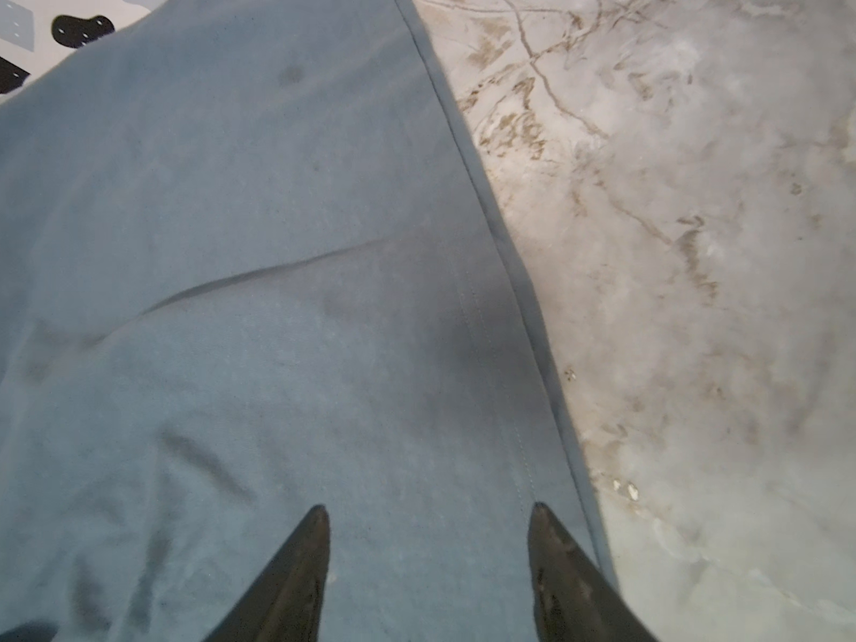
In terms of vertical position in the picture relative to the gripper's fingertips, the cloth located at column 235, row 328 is further up.
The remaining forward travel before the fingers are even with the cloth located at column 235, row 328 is 11.1 cm.
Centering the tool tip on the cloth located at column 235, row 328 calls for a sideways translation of 10.2 cm left.
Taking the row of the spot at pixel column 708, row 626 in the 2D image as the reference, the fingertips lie above it.
